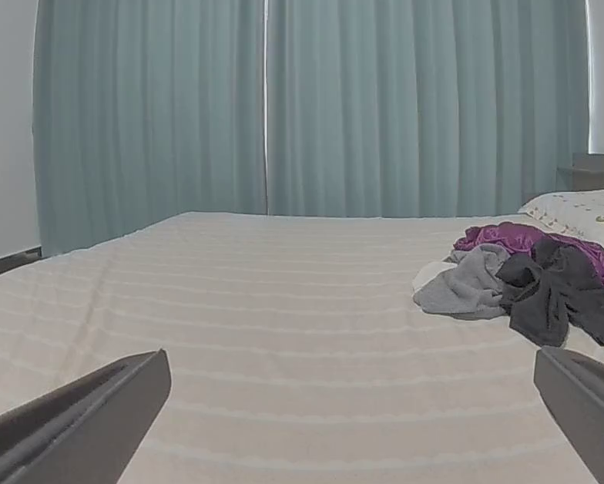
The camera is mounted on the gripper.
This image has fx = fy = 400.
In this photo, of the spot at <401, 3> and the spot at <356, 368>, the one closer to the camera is the spot at <356, 368>.
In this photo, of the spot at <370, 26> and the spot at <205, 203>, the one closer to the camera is the spot at <370, 26>.
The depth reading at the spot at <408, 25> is 171 cm.
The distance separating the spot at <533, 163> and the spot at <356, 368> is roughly 170 cm.
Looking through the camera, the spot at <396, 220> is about 160 cm away.
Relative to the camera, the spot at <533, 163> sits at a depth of 177 cm.
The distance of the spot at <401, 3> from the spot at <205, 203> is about 147 cm.
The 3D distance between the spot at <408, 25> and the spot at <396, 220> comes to 98 cm.
